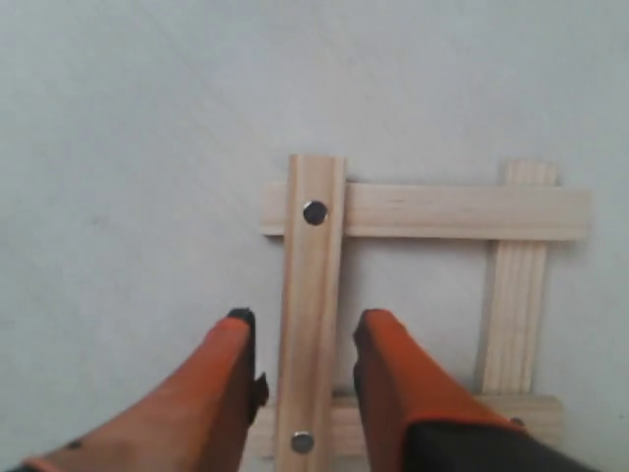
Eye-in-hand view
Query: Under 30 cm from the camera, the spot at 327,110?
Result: yes
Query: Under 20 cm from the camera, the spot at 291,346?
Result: yes
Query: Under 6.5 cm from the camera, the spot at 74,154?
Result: no
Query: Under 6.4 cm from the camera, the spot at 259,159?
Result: no
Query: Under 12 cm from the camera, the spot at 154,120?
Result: no
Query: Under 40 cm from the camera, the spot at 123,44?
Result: yes
